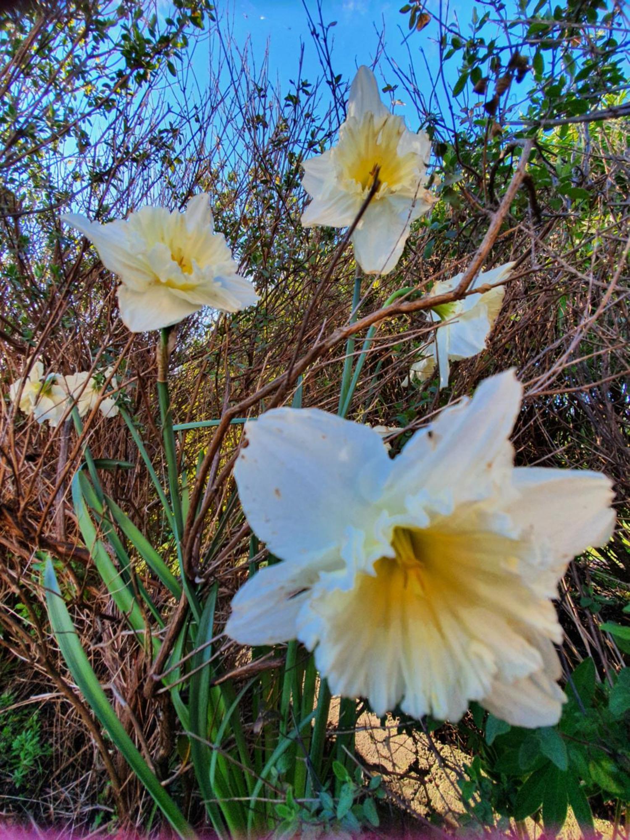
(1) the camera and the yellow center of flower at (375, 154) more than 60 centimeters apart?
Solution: No
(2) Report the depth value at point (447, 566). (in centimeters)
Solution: 16.6 centimeters
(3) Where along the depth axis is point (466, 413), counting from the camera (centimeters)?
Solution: 14.0 centimeters
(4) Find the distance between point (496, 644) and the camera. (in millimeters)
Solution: 153 millimeters
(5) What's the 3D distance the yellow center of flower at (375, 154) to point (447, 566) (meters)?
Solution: 0.201 meters
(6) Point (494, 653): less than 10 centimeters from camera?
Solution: No
